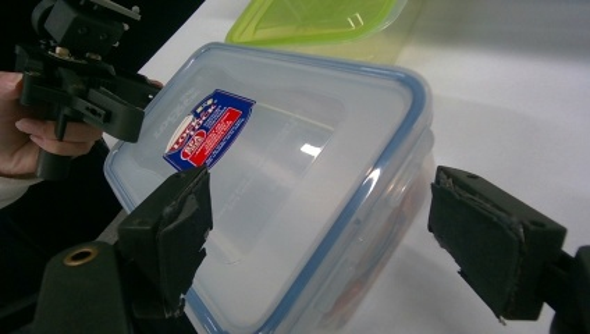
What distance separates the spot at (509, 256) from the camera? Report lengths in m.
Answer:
approximately 0.065 m
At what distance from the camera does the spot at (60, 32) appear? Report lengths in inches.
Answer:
approximately 8.6 in
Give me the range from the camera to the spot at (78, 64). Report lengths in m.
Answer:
approximately 0.231 m
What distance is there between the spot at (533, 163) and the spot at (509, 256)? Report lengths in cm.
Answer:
approximately 10.5 cm
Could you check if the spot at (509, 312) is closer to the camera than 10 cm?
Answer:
yes
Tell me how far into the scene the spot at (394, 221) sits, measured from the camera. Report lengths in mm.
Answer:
approximately 155 mm
